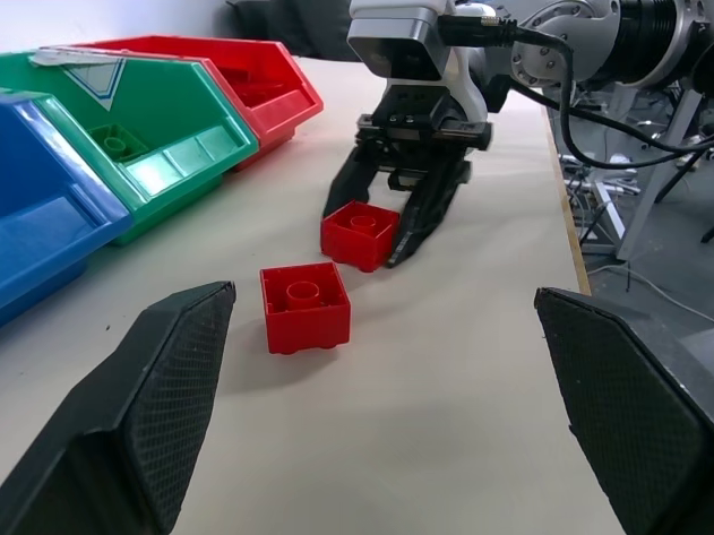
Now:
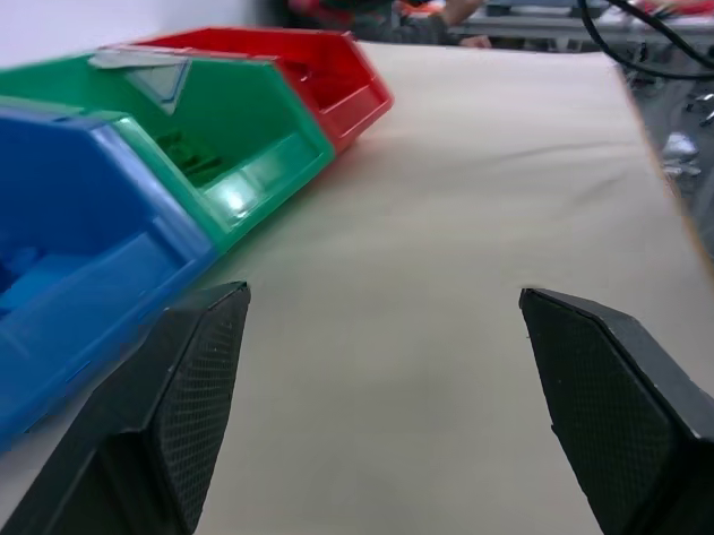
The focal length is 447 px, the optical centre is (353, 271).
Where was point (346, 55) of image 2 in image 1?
[279, 63]
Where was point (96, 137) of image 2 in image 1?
[19, 111]
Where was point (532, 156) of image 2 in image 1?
hidden
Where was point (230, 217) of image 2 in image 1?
[149, 190]
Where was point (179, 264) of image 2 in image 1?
[94, 225]
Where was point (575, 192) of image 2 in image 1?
[477, 183]
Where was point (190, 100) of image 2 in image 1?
[125, 96]
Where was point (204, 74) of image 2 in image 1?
[137, 71]
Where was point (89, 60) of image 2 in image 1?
[30, 57]
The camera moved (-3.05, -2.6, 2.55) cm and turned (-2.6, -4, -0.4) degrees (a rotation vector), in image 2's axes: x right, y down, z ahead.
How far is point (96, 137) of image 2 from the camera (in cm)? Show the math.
In image 1: (19, 111)
Lens distortion: small
Without the rotation = (19, 111) rotated by (2.6, 4, 0.4) degrees = (61, 94)
Shift in y = 94 - 137 = -43 px
Pixels from centre = 94 - 271 = -177 px
Depth = (focal length * move down - pixels from centre * move ahead) / shift = (447 * (-2.6) - (-177) * 2.55) / (-43) = (-1162.2 - (-451.35)) / (-43) = -710.85 / (-43) = 16.5 cm
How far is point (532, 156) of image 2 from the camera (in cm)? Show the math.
In image 1: hidden, so can't triangulate
Depth by eye: about 33.1 cm
